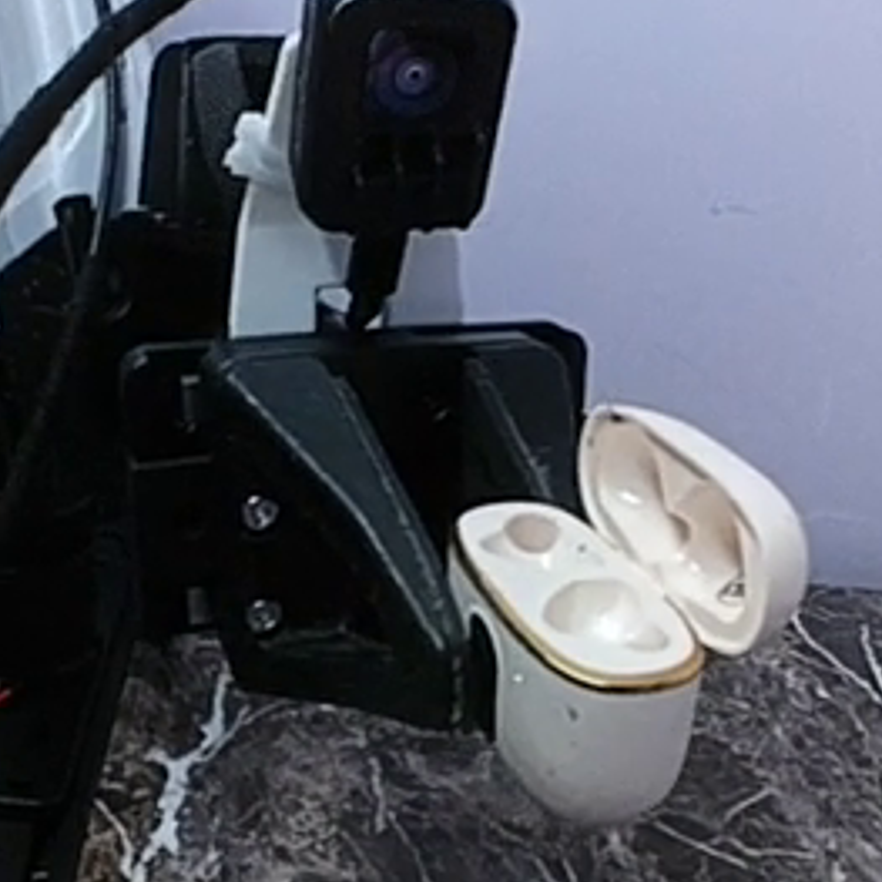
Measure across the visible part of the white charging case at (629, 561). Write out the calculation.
Actual span: about 5.0 cm
Endpoints: (500, 745), (713, 443)
Span in pixels = sqrt((713 - 500)^2 + (745 - 443)^2) = 370 px
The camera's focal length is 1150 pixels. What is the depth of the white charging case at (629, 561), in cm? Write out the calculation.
Depth = focal length * actual span / span in pixels = 1150 * 5.0 / 370 = 15.5 cm
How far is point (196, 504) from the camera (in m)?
0.23
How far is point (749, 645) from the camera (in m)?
0.14
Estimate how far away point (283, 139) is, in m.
0.21
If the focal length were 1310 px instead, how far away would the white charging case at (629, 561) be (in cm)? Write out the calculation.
Depth = focal length * actual span / span in pixels = 1310 * 5.0 / 370 = 17.7 cm
